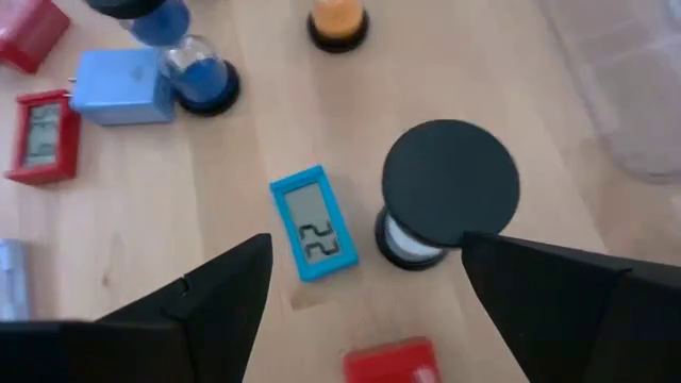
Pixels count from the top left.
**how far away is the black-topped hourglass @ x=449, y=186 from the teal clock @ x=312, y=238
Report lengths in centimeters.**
It comes to 10.4 cm.

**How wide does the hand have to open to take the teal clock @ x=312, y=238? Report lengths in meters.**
About 0.035 m across.

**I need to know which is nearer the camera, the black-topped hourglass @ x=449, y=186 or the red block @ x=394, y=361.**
The nearer one is the black-topped hourglass.

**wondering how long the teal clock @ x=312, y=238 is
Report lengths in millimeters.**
around 62 mm

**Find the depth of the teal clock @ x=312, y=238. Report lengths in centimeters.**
Roughly 20.2 cm.

